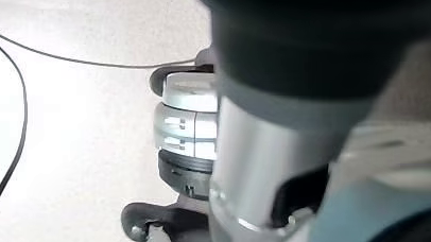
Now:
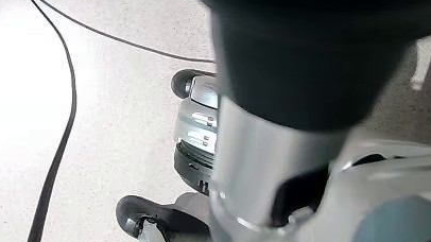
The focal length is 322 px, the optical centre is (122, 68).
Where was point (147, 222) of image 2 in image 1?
[152, 227]
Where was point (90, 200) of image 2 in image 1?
[92, 217]
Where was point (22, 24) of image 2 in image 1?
out of view
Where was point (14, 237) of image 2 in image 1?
out of view
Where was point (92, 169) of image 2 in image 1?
[88, 186]
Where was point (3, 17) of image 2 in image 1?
out of view
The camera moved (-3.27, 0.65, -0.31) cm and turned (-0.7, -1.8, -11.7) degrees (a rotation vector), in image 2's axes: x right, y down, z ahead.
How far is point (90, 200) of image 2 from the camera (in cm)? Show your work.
Same point in image 1: (92, 217)
Lens distortion: small
Without the rotation = (92, 217) rotated by (0.7, 1.8, 11.7) degrees = (73, 204)
Disparity in x = 73 - 90 = -17 px
Pixels from centre = 73 - 122 = -49 px
Depth = (focal length × move right - pixels from centre × move ahead) / disparity = (322 × (-3.27) - (-49) × (-0.31)) / (-17) = (-1052.94 - 15.19) / (-17) = -1068.13 / (-17) = 62.8 cm
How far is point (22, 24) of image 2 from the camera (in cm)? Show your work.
Same point in image 1: out of view, so can't triangulate
Depth by eye ≈ 64.6 cm
